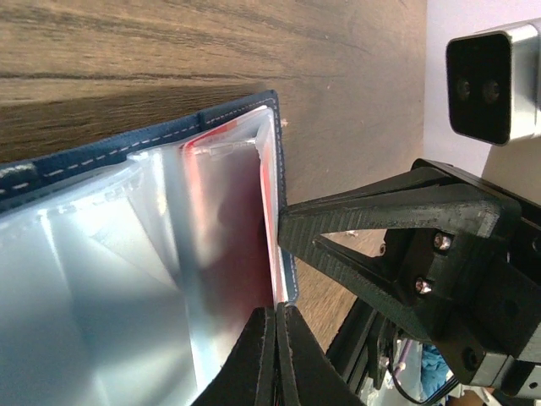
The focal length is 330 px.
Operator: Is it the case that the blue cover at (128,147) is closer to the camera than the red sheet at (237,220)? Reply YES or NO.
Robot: YES
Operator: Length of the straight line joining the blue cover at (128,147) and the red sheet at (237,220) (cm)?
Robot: 4.4 centimeters
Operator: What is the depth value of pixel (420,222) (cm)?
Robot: 12.5 centimeters
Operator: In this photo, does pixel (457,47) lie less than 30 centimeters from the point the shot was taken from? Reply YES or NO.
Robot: YES
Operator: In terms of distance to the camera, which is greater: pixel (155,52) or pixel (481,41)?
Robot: pixel (481,41)
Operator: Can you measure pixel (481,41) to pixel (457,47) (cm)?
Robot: 1.4 centimeters
